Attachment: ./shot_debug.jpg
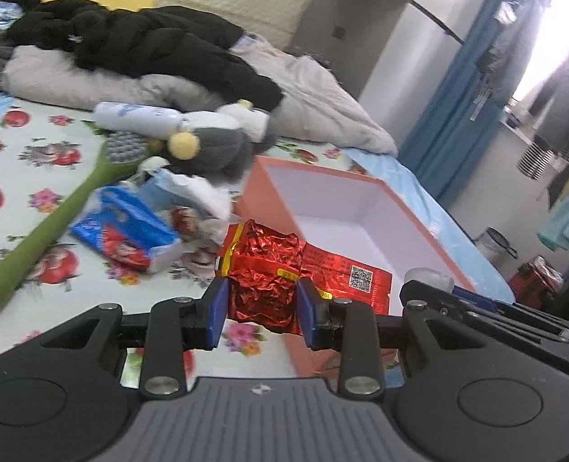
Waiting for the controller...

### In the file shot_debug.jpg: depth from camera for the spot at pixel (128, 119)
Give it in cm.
57.3 centimetres

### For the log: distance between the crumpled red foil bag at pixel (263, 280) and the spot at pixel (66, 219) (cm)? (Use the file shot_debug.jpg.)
39.3 centimetres

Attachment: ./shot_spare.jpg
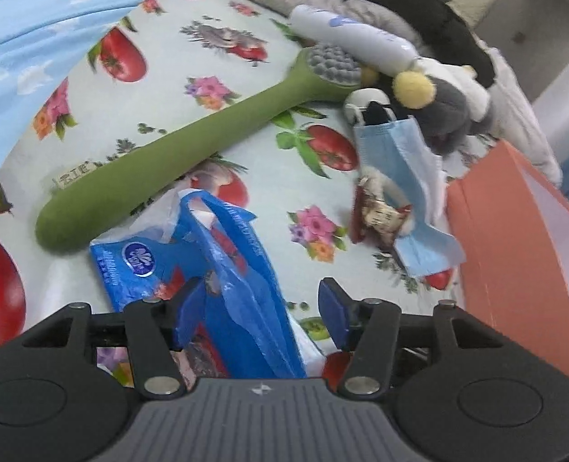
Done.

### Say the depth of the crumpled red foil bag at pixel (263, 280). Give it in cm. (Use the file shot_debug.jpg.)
15.9 centimetres

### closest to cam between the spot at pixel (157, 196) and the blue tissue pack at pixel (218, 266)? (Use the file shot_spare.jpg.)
The blue tissue pack at pixel (218, 266)

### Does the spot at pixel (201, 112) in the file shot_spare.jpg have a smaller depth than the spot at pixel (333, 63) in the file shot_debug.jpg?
Yes

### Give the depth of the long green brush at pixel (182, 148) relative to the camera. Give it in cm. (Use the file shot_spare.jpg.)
24.2 centimetres

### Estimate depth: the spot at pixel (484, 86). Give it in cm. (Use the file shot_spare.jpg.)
59.8 centimetres

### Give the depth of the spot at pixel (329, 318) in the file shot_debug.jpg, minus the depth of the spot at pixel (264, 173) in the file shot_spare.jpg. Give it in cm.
-19.6 centimetres

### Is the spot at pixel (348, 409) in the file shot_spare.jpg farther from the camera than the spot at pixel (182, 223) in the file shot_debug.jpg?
No

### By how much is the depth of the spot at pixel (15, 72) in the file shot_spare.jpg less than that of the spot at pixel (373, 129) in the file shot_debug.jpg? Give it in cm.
110.8 centimetres

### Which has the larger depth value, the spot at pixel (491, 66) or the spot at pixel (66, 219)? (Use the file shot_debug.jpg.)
The spot at pixel (491, 66)

